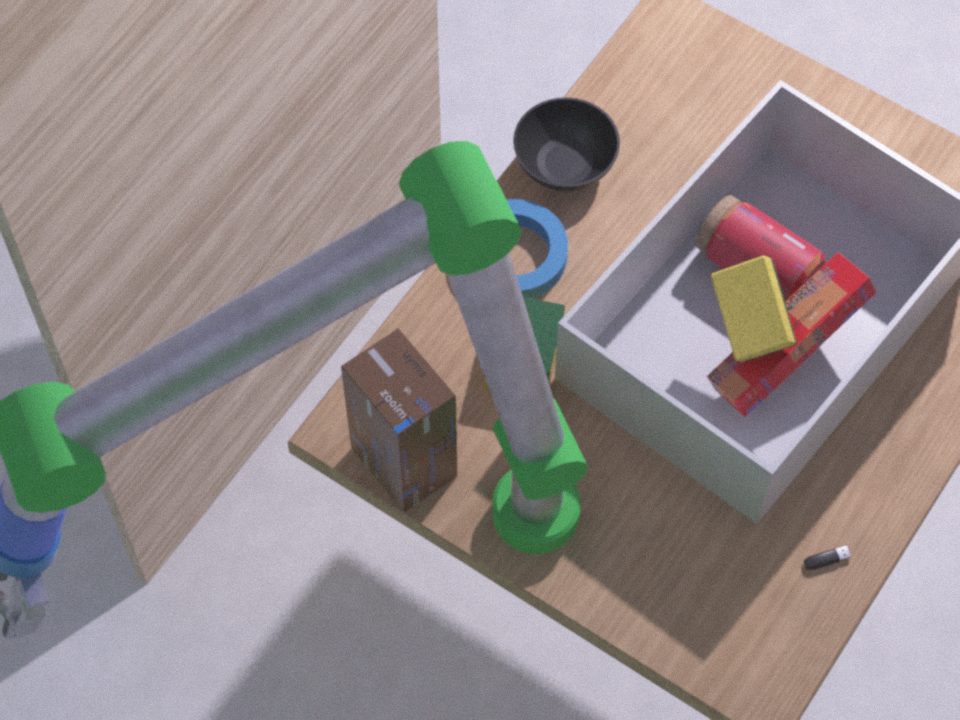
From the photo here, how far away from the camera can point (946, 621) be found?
288.4 cm

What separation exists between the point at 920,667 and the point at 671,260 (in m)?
0.953

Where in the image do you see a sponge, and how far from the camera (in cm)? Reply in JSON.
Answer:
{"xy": [753, 309], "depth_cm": 203.6}

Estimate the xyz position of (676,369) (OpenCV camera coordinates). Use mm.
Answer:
(205, 10, 2121)

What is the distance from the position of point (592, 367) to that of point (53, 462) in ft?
2.332

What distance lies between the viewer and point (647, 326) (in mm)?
2144

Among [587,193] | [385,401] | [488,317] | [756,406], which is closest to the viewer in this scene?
[488,317]

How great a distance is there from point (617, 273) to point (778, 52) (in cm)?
41.9

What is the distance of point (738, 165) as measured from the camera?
2.193m

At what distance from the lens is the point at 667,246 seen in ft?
7.062

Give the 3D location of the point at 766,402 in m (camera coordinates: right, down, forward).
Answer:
(0.297, 0.044, 2.103)

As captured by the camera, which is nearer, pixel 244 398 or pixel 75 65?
pixel 75 65

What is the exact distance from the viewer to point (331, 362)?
3.076 metres

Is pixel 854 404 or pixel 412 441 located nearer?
pixel 412 441

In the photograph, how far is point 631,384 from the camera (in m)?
2.002

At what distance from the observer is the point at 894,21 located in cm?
337.9

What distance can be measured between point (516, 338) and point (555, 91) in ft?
5.674

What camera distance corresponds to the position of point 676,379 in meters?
2.115

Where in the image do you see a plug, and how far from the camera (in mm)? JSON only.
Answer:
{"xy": [826, 558], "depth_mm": 2015}
